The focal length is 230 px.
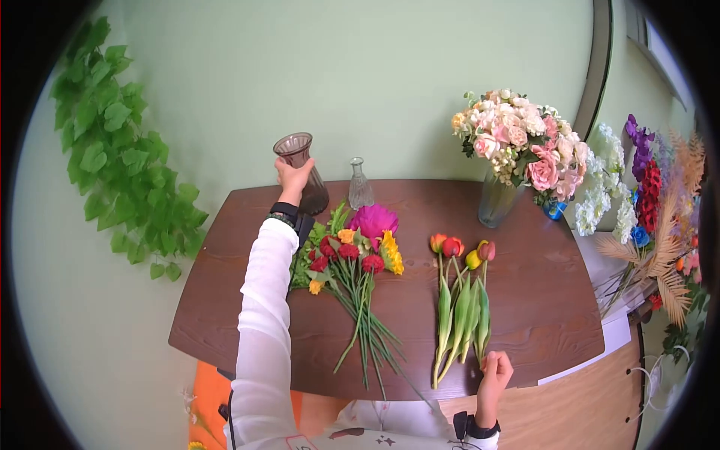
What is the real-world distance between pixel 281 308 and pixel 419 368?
269mm

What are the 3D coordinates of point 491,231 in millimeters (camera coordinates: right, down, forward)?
(348, -11, 564)

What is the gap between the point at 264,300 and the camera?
287mm

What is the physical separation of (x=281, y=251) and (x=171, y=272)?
0.581 metres

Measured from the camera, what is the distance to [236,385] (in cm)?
19.8

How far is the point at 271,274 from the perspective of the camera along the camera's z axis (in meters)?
0.315

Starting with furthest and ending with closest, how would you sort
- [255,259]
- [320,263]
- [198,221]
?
[198,221] > [320,263] > [255,259]

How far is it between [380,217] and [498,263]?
31.3cm

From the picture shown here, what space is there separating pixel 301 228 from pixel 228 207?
434 mm

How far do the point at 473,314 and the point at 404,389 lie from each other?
19.3cm

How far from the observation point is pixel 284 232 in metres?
0.366

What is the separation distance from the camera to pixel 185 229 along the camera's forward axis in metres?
0.604

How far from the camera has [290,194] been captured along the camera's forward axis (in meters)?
0.416

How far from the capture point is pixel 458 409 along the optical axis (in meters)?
0.797

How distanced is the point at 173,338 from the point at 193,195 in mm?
427

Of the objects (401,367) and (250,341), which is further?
(401,367)

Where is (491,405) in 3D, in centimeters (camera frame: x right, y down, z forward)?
(22.3, 29.9, 27.5)

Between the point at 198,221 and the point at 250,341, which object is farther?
the point at 198,221

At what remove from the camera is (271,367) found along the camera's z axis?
0.229 meters

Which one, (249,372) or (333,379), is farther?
(333,379)

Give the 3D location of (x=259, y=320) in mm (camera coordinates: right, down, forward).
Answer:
(-143, 116, 276)

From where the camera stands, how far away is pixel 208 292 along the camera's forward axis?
498 mm

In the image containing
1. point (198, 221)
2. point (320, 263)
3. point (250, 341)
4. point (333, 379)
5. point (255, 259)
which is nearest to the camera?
point (250, 341)
